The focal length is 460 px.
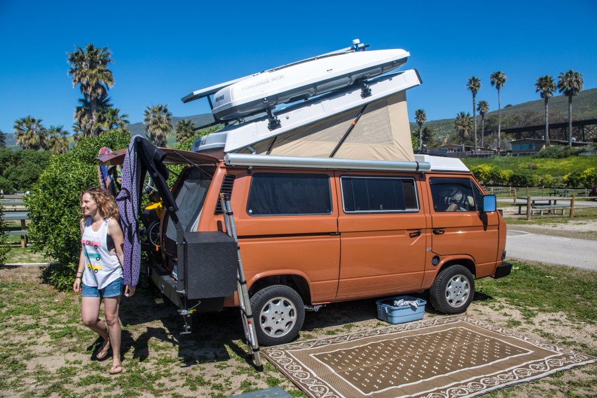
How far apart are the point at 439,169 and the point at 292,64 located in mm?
2633

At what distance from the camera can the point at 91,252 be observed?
4590 mm

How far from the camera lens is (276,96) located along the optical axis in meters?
5.93

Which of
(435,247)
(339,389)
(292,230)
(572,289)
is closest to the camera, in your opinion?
(339,389)

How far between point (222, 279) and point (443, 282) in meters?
3.51

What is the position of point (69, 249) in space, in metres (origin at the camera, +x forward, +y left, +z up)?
(7.35, 3.67, -0.82)

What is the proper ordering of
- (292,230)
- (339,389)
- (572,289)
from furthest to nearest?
(572,289)
(292,230)
(339,389)

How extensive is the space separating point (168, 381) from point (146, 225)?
2.68 m

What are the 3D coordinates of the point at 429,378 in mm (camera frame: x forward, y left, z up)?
(4699, -1343, -1834)

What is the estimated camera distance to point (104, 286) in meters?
4.59

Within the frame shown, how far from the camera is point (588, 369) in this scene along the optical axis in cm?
500

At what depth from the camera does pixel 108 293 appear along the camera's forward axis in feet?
15.2

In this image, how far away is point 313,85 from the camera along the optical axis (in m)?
6.24

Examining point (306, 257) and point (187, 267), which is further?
point (306, 257)

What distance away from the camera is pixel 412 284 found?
6516 mm

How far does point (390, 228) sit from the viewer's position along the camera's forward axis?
616 cm

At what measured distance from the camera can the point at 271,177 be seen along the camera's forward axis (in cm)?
548

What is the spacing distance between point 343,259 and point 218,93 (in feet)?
9.03

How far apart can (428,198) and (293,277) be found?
2.38m

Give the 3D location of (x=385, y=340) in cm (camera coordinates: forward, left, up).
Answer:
(575, -109, -176)

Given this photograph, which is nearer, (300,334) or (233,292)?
(233,292)

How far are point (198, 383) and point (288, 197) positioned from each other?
2.28 m

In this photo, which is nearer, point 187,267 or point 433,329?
point 187,267
